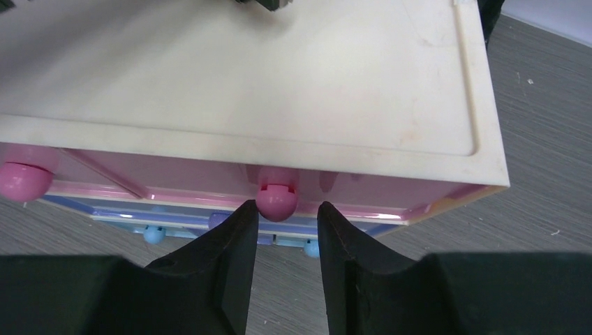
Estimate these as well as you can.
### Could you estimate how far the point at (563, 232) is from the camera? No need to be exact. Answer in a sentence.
Along the camera's viewing axis, the point at (563, 232) is 14 inches out.

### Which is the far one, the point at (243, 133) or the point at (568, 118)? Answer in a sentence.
Between the point at (568, 118) and the point at (243, 133), the one that lies farther from the camera is the point at (568, 118).

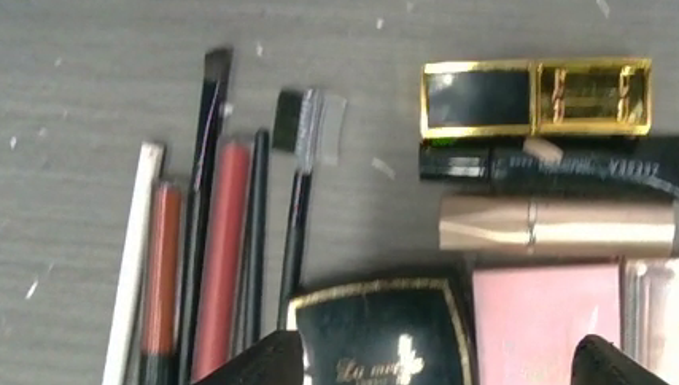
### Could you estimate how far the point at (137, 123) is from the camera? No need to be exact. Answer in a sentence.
Along the camera's viewing axis, the point at (137, 123) is 11 inches out.

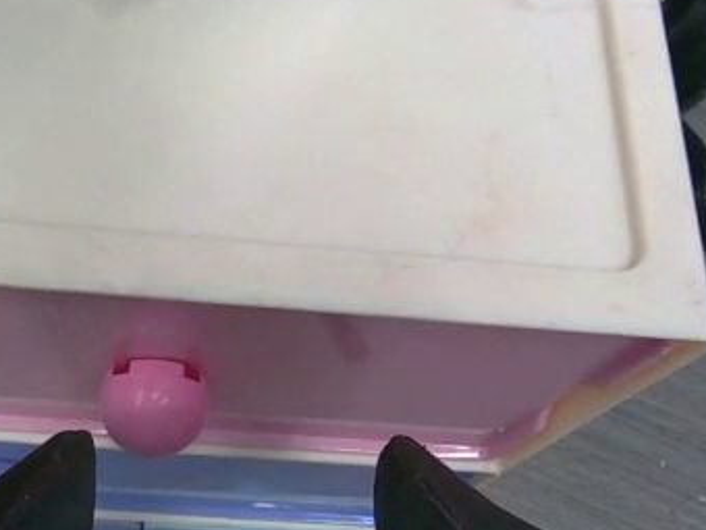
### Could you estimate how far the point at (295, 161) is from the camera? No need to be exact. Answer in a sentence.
Along the camera's viewing axis, the point at (295, 161) is 5 inches out.

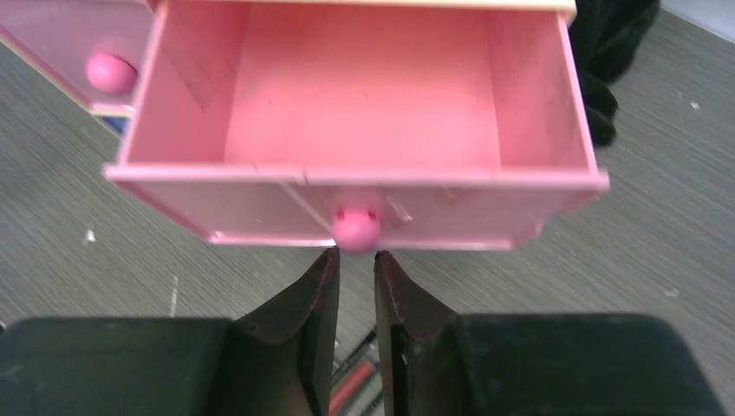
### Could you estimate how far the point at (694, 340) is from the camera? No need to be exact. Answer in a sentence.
Along the camera's viewing axis, the point at (694, 340) is 12 inches out.

